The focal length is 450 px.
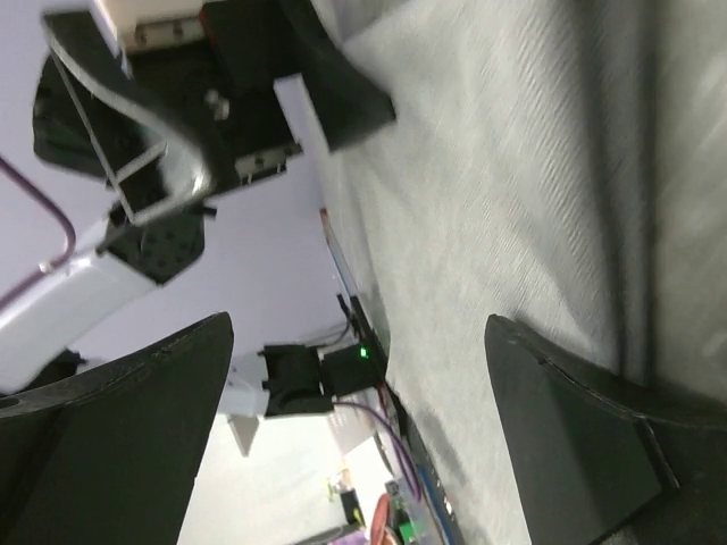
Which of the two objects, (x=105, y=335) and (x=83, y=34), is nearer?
(x=83, y=34)

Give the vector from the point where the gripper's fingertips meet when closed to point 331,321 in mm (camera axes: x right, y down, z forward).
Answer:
(-81, 91, 794)

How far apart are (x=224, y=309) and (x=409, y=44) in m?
0.732

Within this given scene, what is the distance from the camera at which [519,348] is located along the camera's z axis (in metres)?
0.117

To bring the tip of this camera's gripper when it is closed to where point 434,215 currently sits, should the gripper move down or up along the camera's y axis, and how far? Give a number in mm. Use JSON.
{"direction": "up", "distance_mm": 43}

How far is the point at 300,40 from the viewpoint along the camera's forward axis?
0.799ft

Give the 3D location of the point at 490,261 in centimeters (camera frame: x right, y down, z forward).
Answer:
(4.1, -0.3, 15.4)

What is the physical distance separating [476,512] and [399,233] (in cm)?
19.3

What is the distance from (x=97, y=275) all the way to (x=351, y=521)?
2499 millimetres

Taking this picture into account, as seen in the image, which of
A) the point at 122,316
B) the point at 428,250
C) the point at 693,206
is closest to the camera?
the point at 693,206

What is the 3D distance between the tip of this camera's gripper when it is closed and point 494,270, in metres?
0.051

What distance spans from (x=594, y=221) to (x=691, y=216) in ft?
0.075

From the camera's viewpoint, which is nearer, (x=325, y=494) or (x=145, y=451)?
(x=145, y=451)

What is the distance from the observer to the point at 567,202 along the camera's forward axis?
10.4 cm

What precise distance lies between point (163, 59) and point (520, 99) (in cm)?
21.9

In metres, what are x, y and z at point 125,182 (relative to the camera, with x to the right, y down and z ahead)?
(-0.119, -0.042, 0.213)

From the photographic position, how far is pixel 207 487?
100.09 inches

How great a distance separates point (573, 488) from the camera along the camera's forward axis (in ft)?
0.280

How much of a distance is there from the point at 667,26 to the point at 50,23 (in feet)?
0.783

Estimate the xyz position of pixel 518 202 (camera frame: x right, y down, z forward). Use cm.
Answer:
(4.1, -1.9, 12.4)

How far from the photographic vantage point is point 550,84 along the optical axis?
0.096m

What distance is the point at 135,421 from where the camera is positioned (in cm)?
9.1

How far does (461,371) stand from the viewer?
22.4cm

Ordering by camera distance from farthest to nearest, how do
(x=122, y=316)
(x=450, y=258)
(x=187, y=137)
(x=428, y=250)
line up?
1. (x=122, y=316)
2. (x=428, y=250)
3. (x=450, y=258)
4. (x=187, y=137)

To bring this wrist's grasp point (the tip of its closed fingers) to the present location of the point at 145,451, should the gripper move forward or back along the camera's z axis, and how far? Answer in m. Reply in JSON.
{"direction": "back", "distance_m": 0.054}

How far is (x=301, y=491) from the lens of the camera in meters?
2.510

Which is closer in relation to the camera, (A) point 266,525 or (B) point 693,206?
(B) point 693,206
